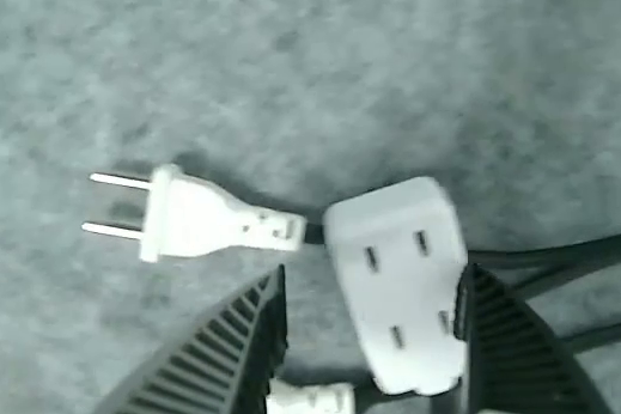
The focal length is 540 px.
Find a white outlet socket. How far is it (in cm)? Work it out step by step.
Position in the image: (399, 282)
Endpoints: (378, 189), (443, 391)
Apparent span = sqrt((443 - 378)**2 + (391 - 189)**2) = 212 px
Physical span ~ 5.6 cm
Depth = focal length * physical span / apparent span = 540 * 5.6 / 212 = 14.3 cm
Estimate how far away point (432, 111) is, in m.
0.15
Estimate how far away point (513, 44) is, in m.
0.14
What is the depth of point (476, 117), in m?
0.15
